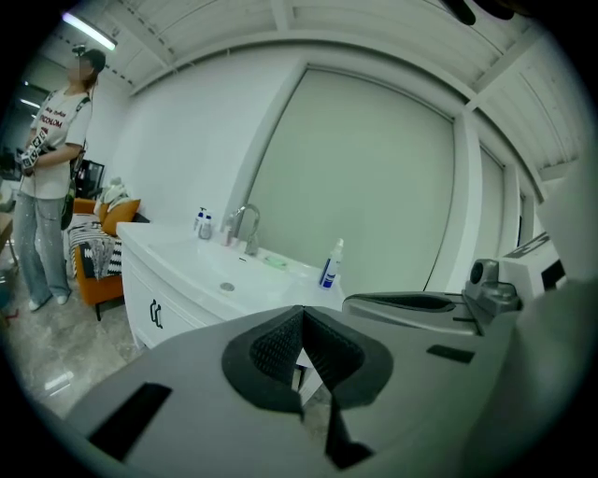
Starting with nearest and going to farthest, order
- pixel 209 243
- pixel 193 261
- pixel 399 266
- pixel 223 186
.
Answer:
pixel 193 261 < pixel 209 243 < pixel 223 186 < pixel 399 266

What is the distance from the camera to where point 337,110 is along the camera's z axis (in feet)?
2.864

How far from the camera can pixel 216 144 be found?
0.799m

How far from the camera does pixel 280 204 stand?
94.4cm

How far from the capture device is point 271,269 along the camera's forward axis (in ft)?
2.149

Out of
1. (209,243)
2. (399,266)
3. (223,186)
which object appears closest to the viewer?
(209,243)

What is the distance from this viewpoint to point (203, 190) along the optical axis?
32.04 inches

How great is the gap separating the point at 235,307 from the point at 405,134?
149.1 cm

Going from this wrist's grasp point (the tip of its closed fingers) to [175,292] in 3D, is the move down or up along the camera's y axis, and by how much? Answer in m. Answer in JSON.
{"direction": "down", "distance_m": 0.121}

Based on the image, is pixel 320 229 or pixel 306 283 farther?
pixel 320 229

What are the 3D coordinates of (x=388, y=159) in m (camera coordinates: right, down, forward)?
(0.633, -0.570, 0.854)

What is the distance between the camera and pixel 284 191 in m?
0.939

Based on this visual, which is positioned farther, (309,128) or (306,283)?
(309,128)

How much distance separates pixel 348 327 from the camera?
0.215 feet

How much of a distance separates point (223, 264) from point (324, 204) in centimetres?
70.0

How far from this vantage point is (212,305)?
0.932 ft

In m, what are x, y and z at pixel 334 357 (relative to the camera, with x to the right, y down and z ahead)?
(0.019, 0.066, 0.063)

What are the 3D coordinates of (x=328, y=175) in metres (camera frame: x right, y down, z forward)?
(0.186, -0.418, 0.905)

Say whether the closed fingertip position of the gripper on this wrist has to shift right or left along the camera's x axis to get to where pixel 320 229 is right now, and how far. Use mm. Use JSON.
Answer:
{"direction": "right", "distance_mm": 118}

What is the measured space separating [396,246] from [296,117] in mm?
1235

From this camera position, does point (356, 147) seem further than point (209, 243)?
Yes

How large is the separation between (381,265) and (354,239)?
0.906 feet

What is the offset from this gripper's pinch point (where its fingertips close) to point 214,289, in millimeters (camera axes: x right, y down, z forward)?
(-380, 173, 422)

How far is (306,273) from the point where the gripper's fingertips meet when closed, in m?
0.627

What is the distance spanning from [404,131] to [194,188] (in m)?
1.651

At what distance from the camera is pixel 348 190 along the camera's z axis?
2.938ft

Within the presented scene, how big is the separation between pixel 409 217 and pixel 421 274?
1.476ft
